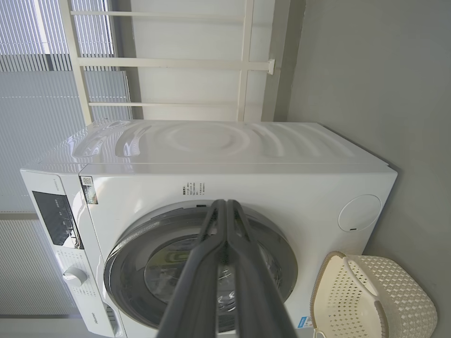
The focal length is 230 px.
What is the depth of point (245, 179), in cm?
46.1
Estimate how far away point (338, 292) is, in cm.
61.0
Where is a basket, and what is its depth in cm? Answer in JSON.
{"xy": [347, 317], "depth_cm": 60.7}
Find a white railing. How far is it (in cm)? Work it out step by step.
Location: (241, 65)
Opposite edges: (71, 62), (248, 58)
Size in the image = √((248 - 71)² + (62 - 58)²) = 177 px
Actual size ≈ 80.5 cm
Depth = focal length × actual size / size in the image = 230 × 80.5 / 177 = 104.6 cm
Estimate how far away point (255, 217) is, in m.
0.462
